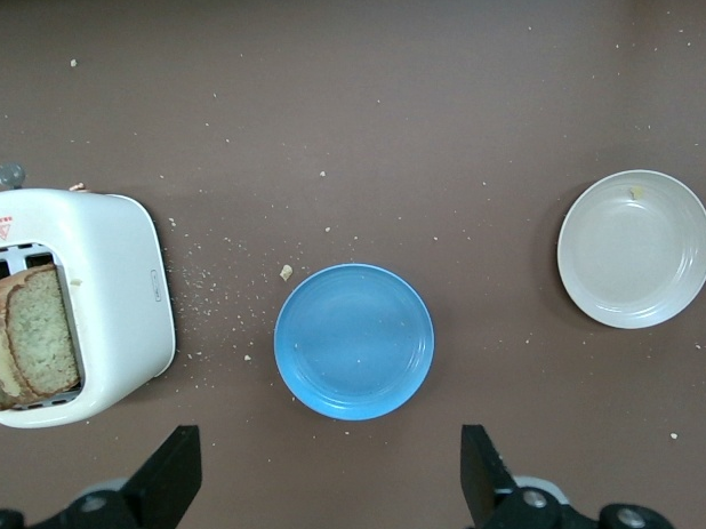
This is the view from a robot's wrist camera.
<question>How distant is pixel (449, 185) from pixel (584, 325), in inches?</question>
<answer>10.0</answer>
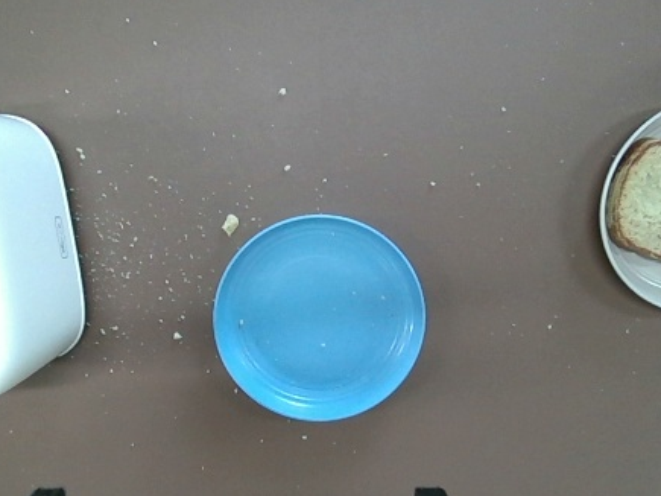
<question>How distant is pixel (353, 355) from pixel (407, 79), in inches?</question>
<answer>10.3</answer>
